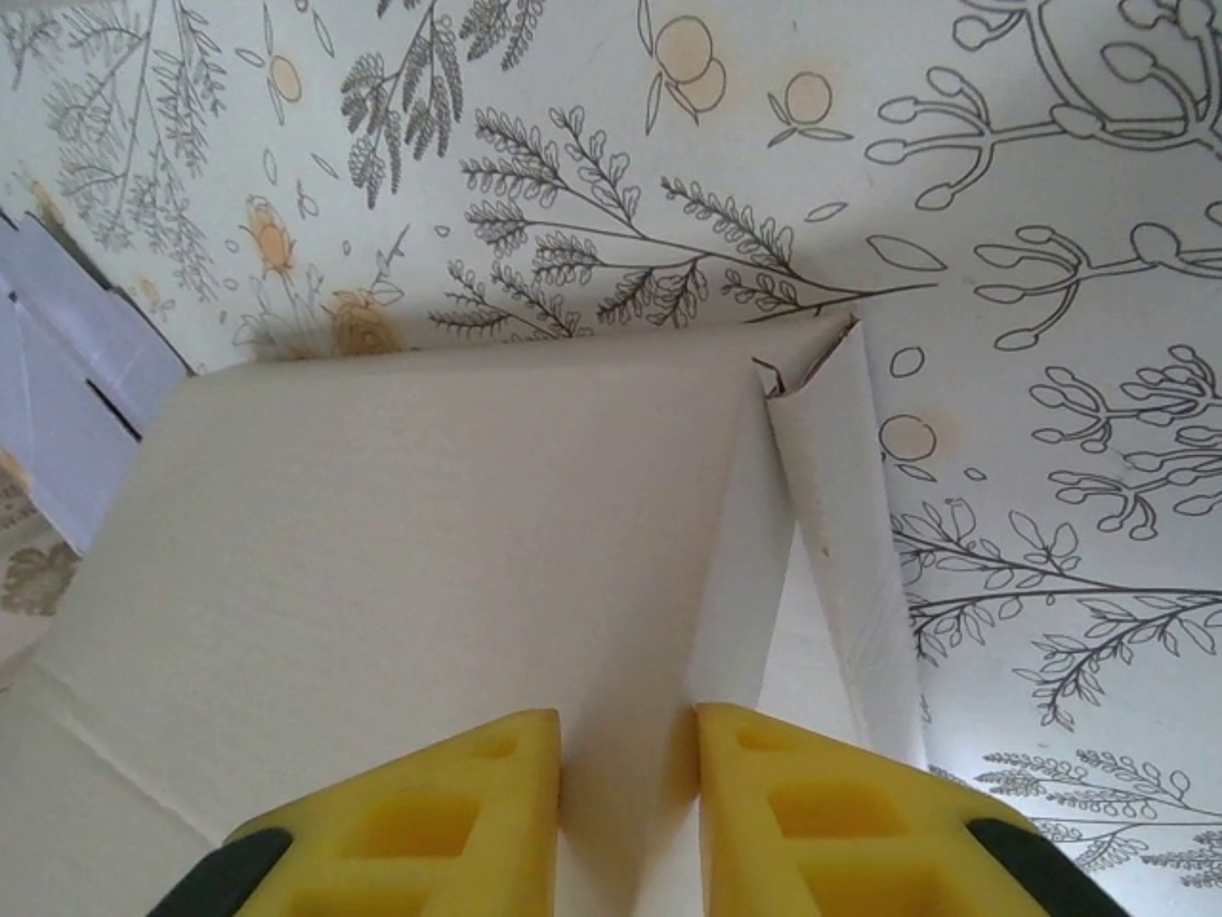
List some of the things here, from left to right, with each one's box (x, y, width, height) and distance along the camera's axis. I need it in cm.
white cardboard box: [0, 319, 920, 598], 14.5 cm
white cardboard box: [0, 216, 187, 336], 31.0 cm

